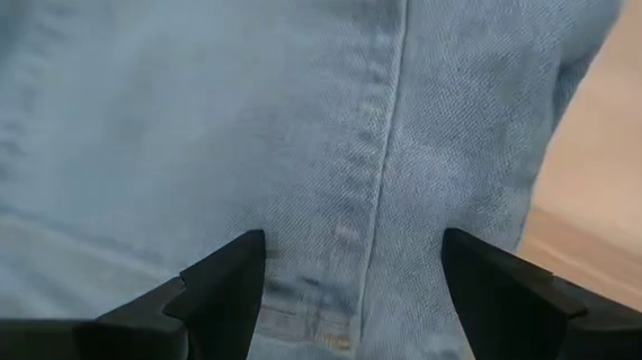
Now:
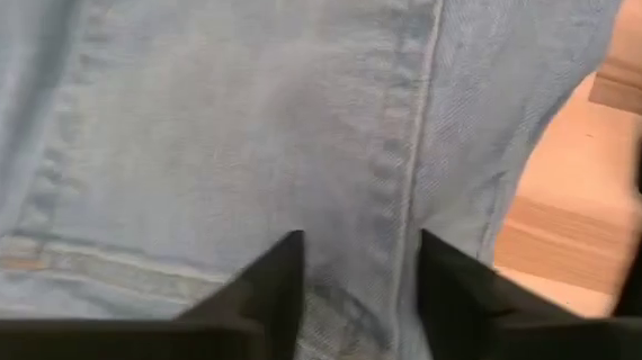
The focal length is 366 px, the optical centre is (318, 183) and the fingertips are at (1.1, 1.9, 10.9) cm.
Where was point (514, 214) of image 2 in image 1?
[541, 233]
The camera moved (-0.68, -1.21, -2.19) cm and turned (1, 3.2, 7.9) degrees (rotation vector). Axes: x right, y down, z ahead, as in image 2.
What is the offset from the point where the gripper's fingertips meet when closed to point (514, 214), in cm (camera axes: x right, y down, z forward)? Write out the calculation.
Match in image 1: (541, 233)
Lens distortion: small
Without the rotation = (541, 233) rotated by (-1, -3.2, -7.9) degrees = (519, 209)
Shift in x = 519 - 514 = 5 px, too small to triangulate
Depth ≈ 17.8 cm
Right of the camera = (x - centre x) * depth / focal length = (514 - 318) * 17.8 / 366 = 9.5 cm
Down from the camera = (y - centre y) * depth / focal length = (214 - 183) * 17.8 / 366 = 1.5 cm
Offset = (right, down, depth) - fingertips = (9.5, 1.5, 17.8) - (1.1, 1.9, 10.9) = (8.4, -0.4, 6.9) cm
Between the fingers? no
